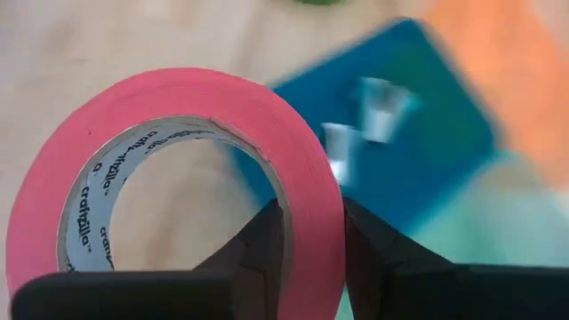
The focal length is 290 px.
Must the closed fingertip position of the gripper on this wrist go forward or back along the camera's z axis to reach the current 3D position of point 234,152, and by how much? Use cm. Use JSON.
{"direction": "forward", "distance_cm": 12.3}

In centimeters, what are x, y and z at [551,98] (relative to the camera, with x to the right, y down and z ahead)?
(31.2, -7.4, 33.1)

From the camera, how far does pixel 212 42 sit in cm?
25.2

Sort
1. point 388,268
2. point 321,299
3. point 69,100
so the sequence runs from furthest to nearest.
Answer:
point 69,100
point 321,299
point 388,268

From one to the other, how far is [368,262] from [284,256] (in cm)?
2.8

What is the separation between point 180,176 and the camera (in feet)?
0.722

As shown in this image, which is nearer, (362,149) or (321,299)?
(321,299)

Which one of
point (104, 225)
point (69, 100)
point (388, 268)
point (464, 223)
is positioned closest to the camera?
point (388, 268)

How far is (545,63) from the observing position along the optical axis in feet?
1.123

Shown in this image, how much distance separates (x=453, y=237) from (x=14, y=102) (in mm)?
375

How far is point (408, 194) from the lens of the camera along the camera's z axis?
255mm

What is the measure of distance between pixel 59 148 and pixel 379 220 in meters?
0.103

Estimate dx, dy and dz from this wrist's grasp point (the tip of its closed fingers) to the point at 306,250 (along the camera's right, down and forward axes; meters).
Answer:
(-0.003, 0.009, -0.019)

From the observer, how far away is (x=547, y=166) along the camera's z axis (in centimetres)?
30.6

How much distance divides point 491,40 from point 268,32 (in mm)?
265

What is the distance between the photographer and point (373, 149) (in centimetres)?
26.2

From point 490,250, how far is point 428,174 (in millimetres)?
97

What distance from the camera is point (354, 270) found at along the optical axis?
8.2 centimetres

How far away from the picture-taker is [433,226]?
26.1cm

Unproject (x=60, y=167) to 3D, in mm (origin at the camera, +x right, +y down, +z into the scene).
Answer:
(-71, 2, 92)

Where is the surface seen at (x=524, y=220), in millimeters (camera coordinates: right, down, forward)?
(241, 59, 284)

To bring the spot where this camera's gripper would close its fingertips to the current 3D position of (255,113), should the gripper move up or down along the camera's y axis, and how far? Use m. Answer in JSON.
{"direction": "up", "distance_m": 0.034}

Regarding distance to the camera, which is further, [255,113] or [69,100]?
[69,100]

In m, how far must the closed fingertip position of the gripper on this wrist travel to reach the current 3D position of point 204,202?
0.131

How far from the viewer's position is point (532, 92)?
0.326 m

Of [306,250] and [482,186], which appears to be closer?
[306,250]
